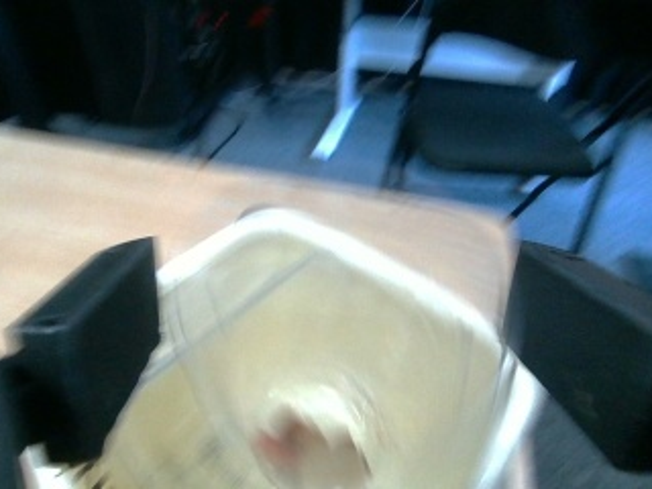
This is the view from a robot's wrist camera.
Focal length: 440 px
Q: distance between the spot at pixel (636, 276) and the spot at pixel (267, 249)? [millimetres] That's roughly 1373 mm.
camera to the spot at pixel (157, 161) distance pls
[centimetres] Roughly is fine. 54 cm or so.
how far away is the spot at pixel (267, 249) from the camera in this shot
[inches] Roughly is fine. 9 in or so.
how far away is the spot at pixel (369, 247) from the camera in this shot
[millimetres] Estimated at 441 mm.
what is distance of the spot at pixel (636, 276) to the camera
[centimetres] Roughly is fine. It's roughly 129 cm from the lens.
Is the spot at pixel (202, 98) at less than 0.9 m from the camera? No.
